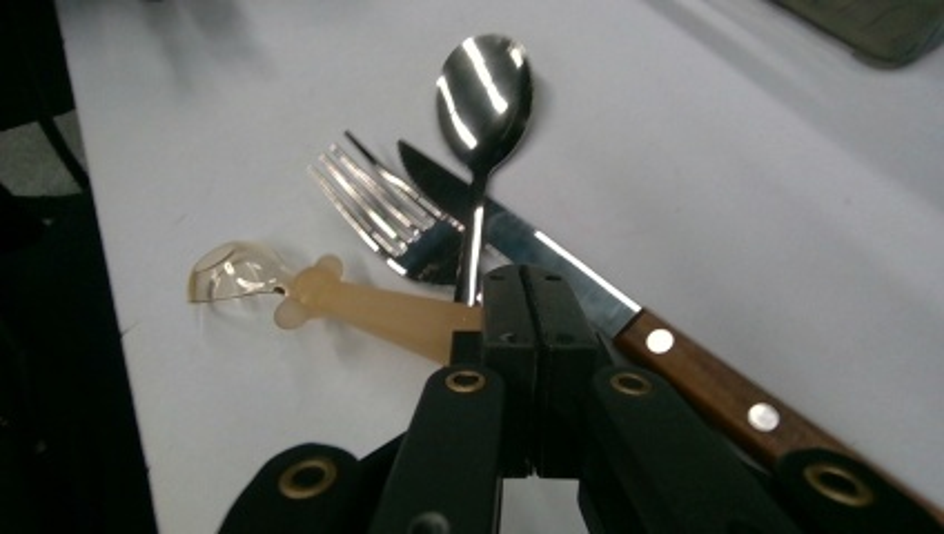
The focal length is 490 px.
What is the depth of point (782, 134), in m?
0.152
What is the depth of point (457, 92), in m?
0.178
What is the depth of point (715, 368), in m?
0.116
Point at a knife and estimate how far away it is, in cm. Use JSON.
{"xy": [775, 434], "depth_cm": 10.7}
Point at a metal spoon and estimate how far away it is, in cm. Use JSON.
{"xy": [484, 101], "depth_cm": 17.3}
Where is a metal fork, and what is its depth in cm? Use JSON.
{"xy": [410, 232], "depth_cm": 16.1}
